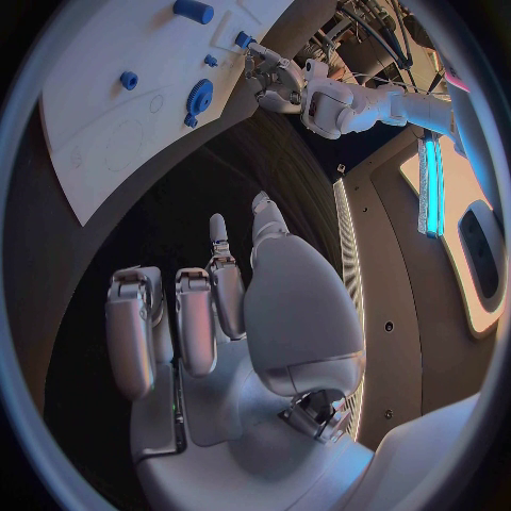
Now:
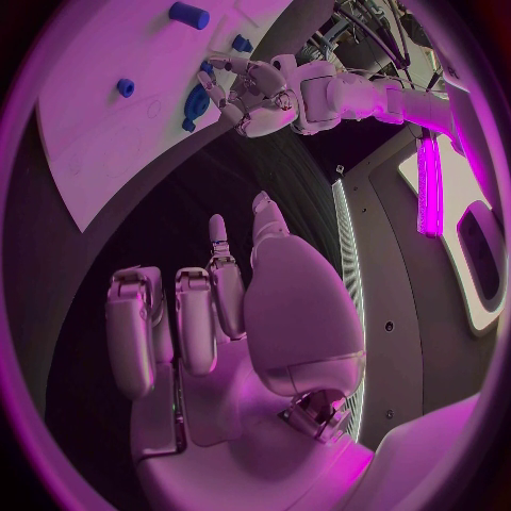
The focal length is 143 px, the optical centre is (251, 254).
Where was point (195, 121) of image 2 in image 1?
[197, 117]
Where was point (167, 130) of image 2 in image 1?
[169, 125]
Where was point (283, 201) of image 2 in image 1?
[284, 199]
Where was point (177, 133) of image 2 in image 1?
[179, 128]
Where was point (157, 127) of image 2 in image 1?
[159, 121]
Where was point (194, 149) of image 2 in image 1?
[196, 145]
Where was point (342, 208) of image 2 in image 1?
[343, 207]
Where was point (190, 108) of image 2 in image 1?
[192, 103]
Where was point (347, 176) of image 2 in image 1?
[348, 175]
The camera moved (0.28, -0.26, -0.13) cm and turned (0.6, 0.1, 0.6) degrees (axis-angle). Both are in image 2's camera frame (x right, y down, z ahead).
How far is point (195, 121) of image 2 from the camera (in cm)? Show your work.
Same point in image 1: (197, 117)
Lens distortion: too large to triangulate
Depth ≈ 25.3 cm
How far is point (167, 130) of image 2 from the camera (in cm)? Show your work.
Same point in image 1: (169, 125)
Lens distortion: too large to triangulate
Depth ≈ 18.9 cm
